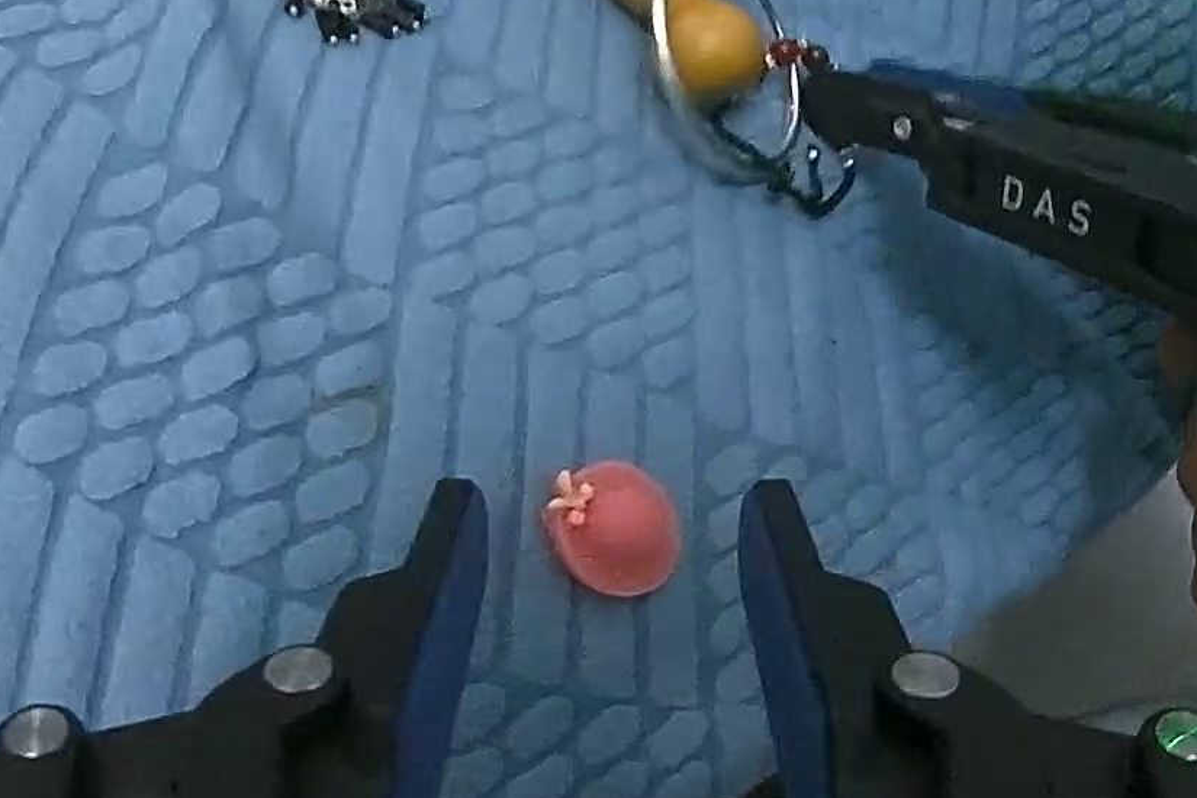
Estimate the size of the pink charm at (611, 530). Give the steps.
Physical size ≈ 2.5 cm
Edges: (595, 462), (629, 600)
Apparent size = sqrt((629 - 595)^2 + (600 - 462)^2) = 142 px
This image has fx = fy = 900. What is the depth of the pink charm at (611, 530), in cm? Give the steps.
Depth = focal length * physical size / apparent size = 900 * 2.5 / 142 = 15.8 cm
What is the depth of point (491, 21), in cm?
19.6
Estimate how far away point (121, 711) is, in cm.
10.3
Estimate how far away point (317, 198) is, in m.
0.155
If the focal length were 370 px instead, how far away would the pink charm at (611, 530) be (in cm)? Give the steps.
Depth = focal length * physical size / apparent size = 370 * 2.5 / 142 = 6.5 cm
